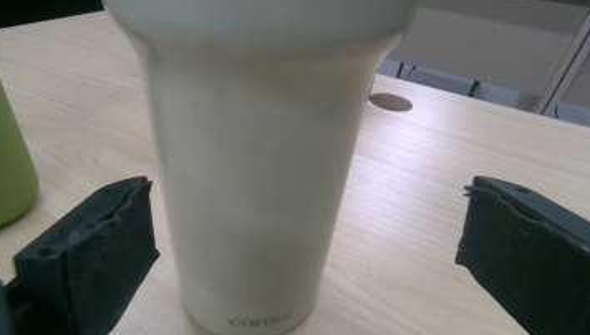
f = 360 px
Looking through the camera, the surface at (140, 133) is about 0.310 metres away.
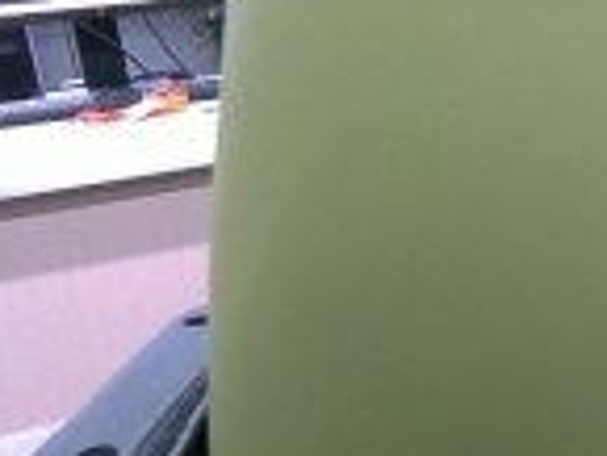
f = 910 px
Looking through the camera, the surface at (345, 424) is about 0.061 metres away.
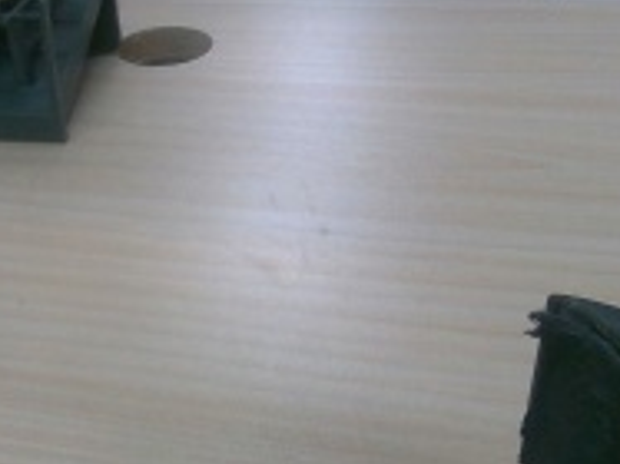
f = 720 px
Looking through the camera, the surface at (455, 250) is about 0.252 metres away.
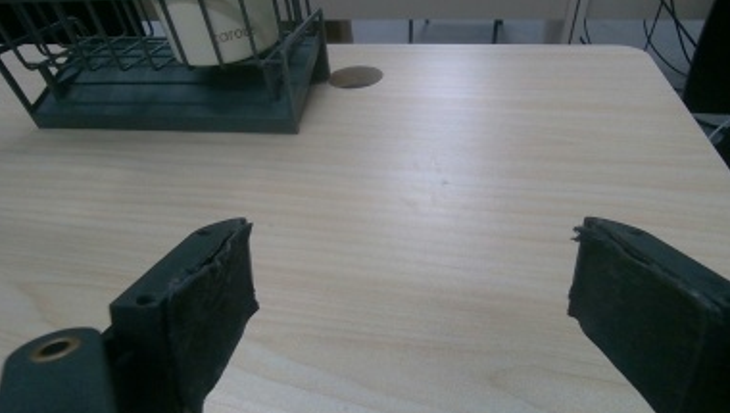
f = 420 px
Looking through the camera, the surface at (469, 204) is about 0.236 metres away.
